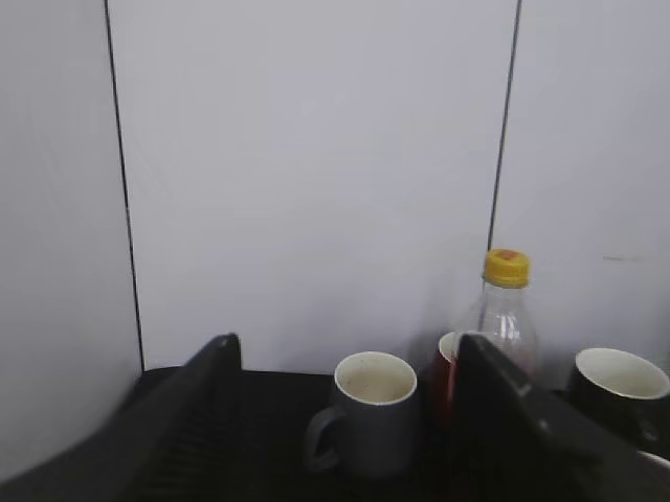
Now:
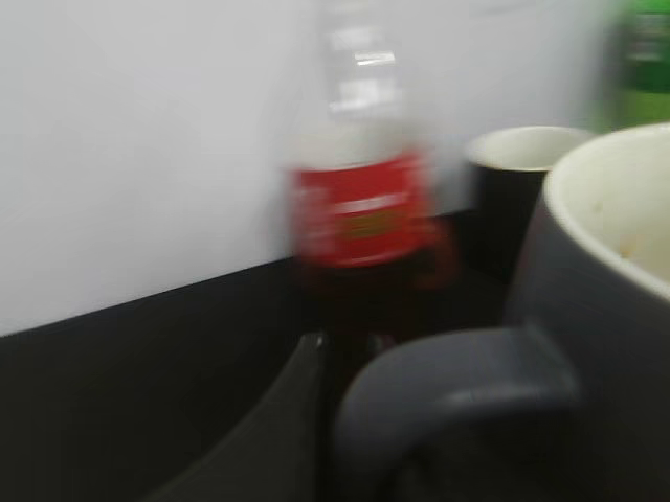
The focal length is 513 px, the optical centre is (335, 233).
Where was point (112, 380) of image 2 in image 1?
[278, 428]
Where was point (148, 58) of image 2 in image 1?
[356, 238]
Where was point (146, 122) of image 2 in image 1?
[341, 272]
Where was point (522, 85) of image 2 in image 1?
[603, 311]
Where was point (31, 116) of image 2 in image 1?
[281, 253]
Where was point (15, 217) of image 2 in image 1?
[248, 305]
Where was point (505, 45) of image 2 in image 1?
[594, 283]
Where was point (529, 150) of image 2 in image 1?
[594, 363]
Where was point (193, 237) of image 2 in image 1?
[343, 347]
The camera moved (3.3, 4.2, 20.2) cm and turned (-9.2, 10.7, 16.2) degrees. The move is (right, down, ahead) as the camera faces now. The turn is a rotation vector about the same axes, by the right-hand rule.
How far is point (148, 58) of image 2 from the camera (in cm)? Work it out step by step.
In image 1: (356, 238)
Lens distortion: small
Without the rotation = (356, 238) rotated by (9.2, -10.7, -16.2) degrees = (249, 163)
Parallax in y = 163 − 58 = 105 px
Pixels from centre = 163 − 233 = -70 px
Depth = (focal length × move down − pixels from centre × move ahead) ÷ parallax = (513 × 4.2 − (-70) × 20.2) ÷ 105 = (2154.6 − (-1414)) ÷ 105 = 3568.6 ÷ 105 = 34.0 cm
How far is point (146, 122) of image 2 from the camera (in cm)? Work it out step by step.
In image 1: (341, 272)
Lens distortion: small
Without the rotation = (341, 272) rotated by (9.2, -10.7, -16.2) degrees = (244, 201)
Parallax in x = 244 − 146 = 98 px
Pixels from centre = 244 − 335 = -91 px
Depth = (focal length × move right − pixels from centre × move ahead) ÷ parallax = (513 × 3.3 − (-91) × 20.2) ÷ 98 = (1692.9 − (-1838.2)) ÷ 98 = 3531.1 ÷ 98 = 36.0 cm
